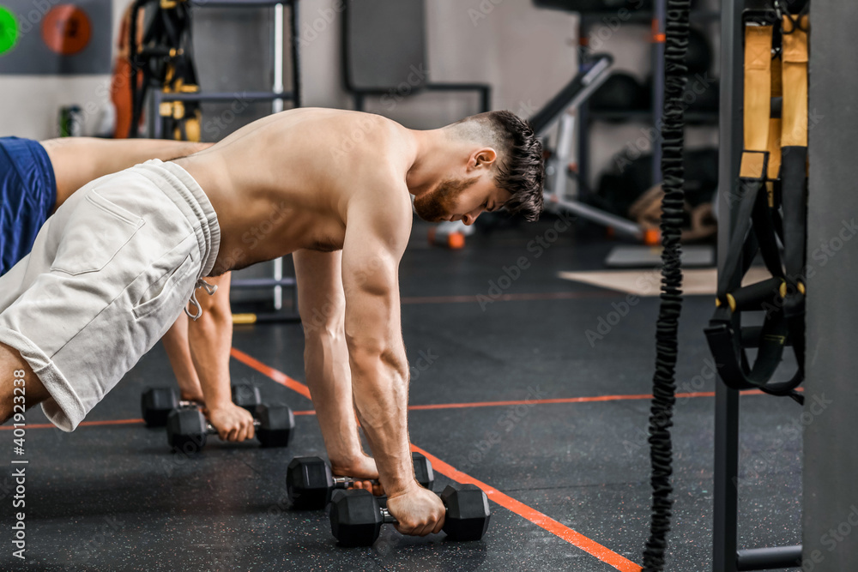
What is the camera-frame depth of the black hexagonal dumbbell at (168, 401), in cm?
478.0
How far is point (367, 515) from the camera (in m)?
3.834
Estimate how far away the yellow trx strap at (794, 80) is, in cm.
329.4
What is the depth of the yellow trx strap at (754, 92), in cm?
331.5
